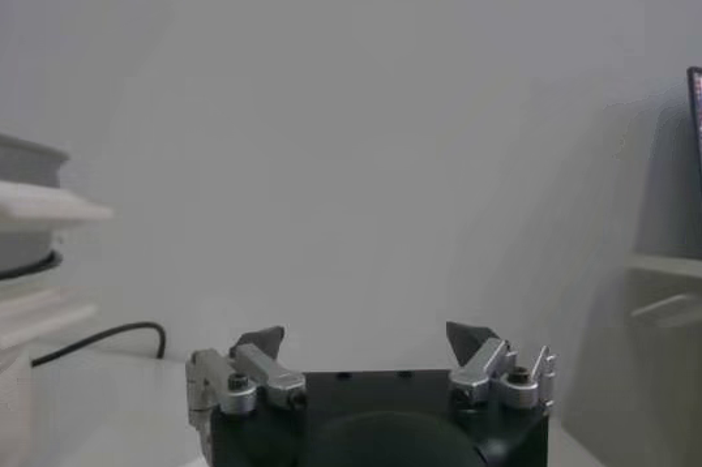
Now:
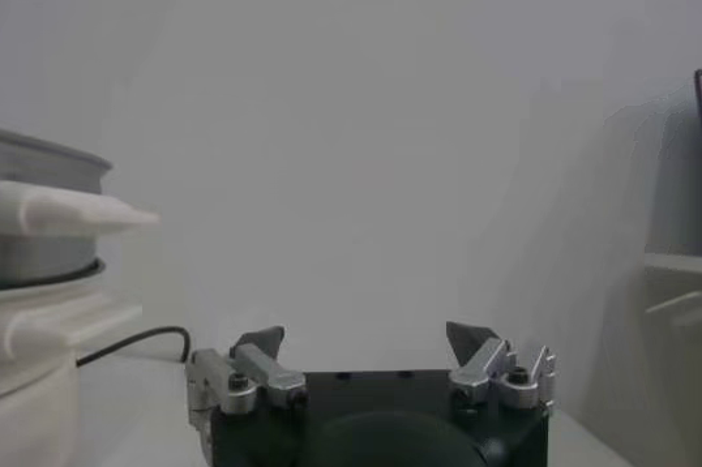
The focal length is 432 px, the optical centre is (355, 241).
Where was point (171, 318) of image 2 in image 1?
[145, 314]
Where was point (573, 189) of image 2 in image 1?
[561, 187]
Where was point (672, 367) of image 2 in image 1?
[657, 369]
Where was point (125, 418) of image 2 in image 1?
[91, 417]
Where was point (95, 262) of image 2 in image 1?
[50, 258]
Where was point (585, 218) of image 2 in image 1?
[572, 217]
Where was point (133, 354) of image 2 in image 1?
[108, 349]
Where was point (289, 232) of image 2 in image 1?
[269, 227]
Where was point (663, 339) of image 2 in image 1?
[649, 341]
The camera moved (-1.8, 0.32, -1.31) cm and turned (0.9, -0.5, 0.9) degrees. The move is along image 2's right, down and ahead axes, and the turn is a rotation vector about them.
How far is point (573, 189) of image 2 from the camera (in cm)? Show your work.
Match in image 1: (561, 187)
Lens distortion: small
Corrected for the turn = (561, 187) rotated by (-0.9, 0.5, -0.9) degrees = (564, 190)
Disparity in x = 564 - 573 = -9 px, too small to triangulate
Depth by eye ~ 58.5 cm
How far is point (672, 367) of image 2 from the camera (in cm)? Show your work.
Match in image 1: (657, 369)
Lens distortion: small
Corrected for the turn = (657, 369) rotated by (-0.9, 0.5, -0.9) degrees = (666, 372)
Disparity in x = 666 - 672 = -6 px, too small to triangulate
Depth by eye ~ 60.3 cm
